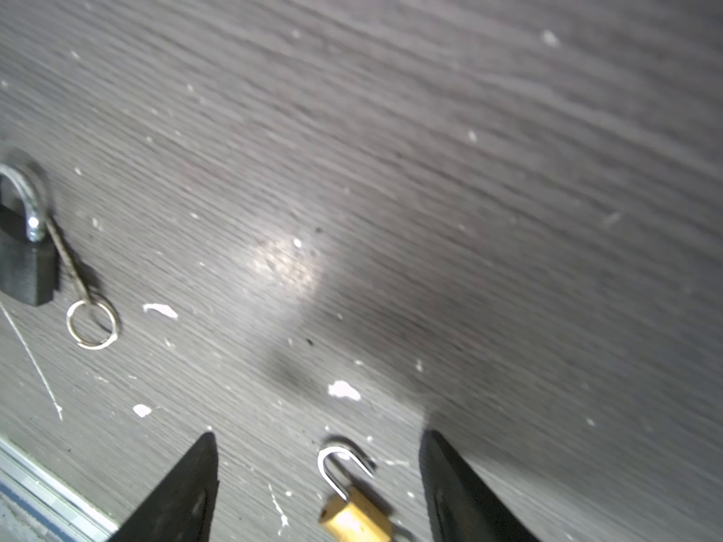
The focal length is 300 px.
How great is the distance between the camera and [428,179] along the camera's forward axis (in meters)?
0.076

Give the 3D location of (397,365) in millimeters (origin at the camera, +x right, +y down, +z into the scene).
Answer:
(10, 27, 95)

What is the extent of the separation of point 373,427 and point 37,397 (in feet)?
0.648

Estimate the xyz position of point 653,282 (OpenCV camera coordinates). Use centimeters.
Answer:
(6.3, 0.2, 7.5)

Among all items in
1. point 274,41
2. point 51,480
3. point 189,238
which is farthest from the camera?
point 51,480

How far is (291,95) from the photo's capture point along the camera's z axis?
0.075 metres

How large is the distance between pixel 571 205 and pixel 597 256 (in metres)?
0.013

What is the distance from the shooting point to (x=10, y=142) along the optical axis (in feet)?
0.316

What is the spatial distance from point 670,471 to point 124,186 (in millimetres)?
176

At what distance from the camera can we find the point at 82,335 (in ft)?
0.406

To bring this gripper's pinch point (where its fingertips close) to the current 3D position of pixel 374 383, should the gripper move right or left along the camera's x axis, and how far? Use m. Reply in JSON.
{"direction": "right", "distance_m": 0.017}

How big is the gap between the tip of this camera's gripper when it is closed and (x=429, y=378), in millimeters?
40

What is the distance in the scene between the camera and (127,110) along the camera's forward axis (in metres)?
0.084

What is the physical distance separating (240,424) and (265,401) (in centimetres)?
1.9

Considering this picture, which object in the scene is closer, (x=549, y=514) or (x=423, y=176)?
(x=423, y=176)

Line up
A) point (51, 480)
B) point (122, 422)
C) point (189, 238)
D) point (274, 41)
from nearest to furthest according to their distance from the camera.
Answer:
point (274, 41)
point (189, 238)
point (122, 422)
point (51, 480)

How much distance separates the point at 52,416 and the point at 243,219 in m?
0.185

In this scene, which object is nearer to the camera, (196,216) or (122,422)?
(196,216)

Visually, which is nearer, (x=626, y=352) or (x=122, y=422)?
(x=626, y=352)

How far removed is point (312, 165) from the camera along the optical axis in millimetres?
80

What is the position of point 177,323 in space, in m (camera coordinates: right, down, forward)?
(-0.071, 0.019, 0.108)

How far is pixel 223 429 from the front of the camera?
0.404 feet

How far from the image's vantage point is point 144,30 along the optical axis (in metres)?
0.075

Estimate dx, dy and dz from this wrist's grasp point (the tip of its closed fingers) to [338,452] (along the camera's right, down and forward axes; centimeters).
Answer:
(0.5, 1.2, 2.0)

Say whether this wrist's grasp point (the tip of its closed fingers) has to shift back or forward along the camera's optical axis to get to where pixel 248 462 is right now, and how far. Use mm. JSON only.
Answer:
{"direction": "forward", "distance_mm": 34}

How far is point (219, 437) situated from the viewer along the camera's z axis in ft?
0.412

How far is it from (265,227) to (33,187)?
92 mm
